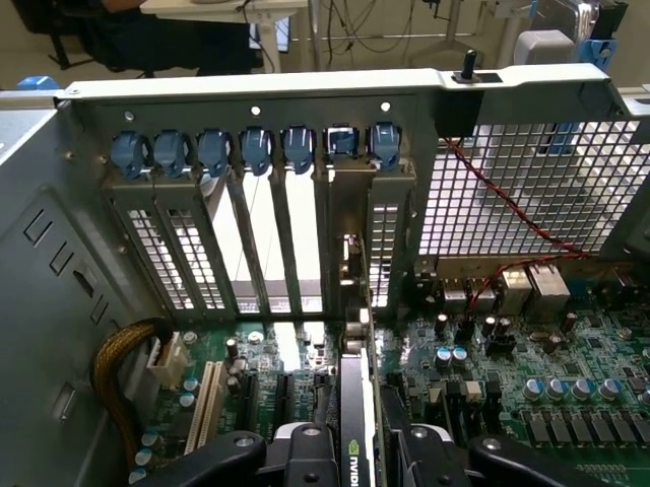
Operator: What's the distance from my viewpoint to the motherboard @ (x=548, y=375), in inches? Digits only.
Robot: 9.0
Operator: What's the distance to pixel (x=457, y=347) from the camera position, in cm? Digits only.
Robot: 23.8
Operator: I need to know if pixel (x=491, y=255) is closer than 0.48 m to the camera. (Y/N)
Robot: Y
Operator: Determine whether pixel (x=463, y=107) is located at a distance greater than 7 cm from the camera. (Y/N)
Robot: Y
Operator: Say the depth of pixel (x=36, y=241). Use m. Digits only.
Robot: 0.152
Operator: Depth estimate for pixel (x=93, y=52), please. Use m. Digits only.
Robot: 1.938
